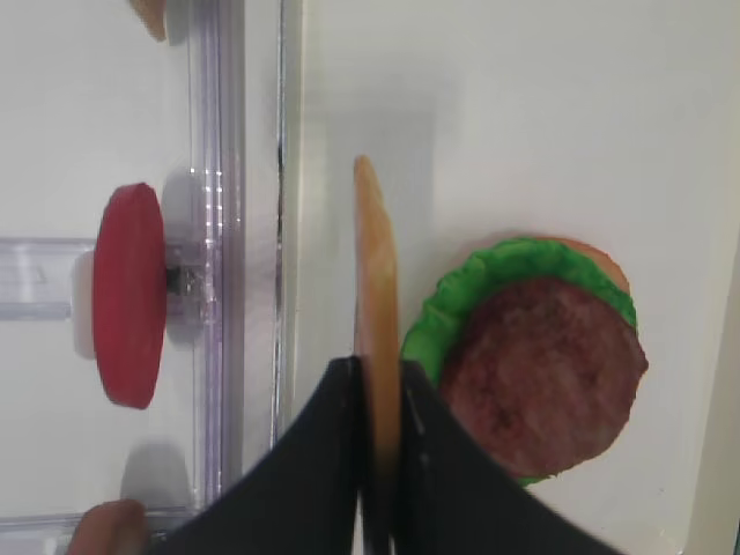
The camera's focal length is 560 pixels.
What distance is the patty near column 544, row 375 from the camera at, in cm? Roughly is fine.
Answer: 23 cm
closer to camera: point column 355, row 460 or point column 177, row 524?
Answer: point column 355, row 460
What distance separates point column 306, row 133 from the camera, in cm? Roughly is fine.
Answer: 25 cm
Give the depth of point column 10, row 375 relative to the camera. [cm] Roughly is fine.
Answer: 24 cm
Let me know the depth of point column 460, row 349. [cm] Roughly is fine.
Answer: 23 cm
Is the gap between the camera and point column 414, row 327 smaller than 50 cm? Yes or no?
Answer: yes
What's the range from the camera to point column 226, row 435, in cm? Roughly is fine.
Answer: 26 cm
